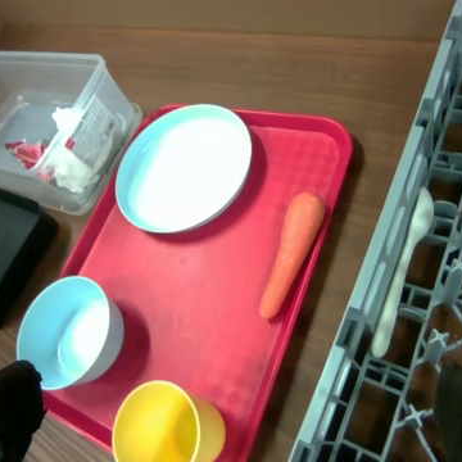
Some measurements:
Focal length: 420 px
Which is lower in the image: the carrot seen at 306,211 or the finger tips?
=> The finger tips are lower in the image.
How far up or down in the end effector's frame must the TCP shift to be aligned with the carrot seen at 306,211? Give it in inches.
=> It's 3.2 in down in the gripper's frame.
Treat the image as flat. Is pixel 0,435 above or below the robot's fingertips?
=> Pixel 0,435 appears below the robot's fingertips in the image.
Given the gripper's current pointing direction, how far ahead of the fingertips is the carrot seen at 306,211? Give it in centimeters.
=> About 30.7 cm along the axis.
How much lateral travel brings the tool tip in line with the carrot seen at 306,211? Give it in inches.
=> 2.6 in right or so.
